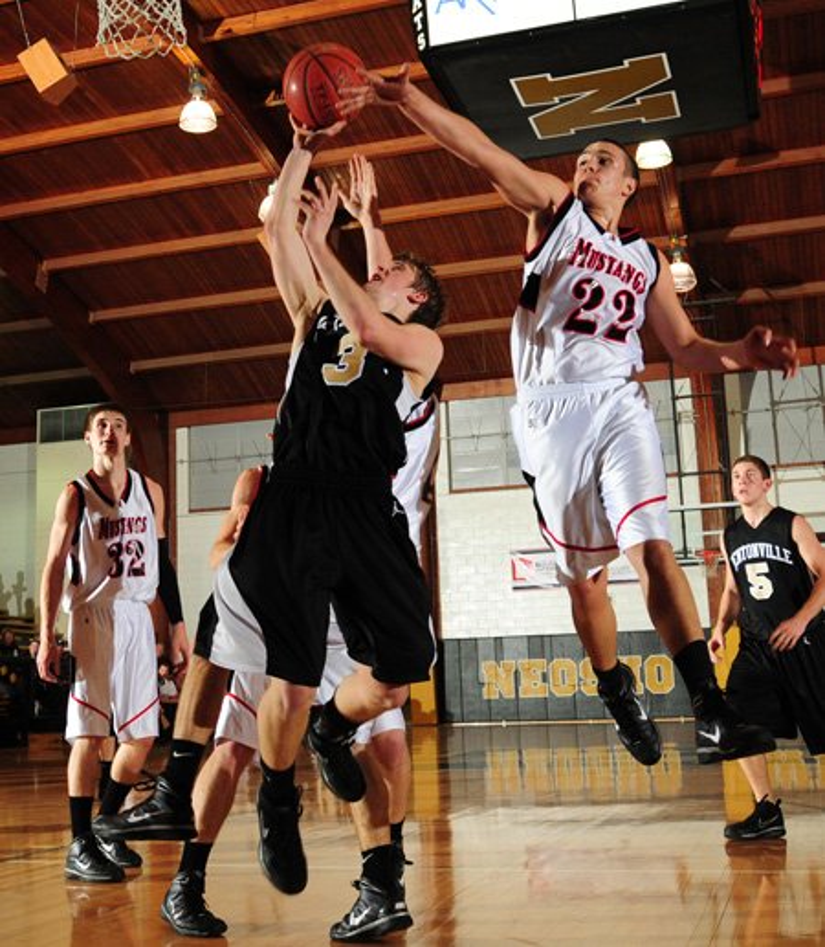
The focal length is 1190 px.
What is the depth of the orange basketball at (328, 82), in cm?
404.3
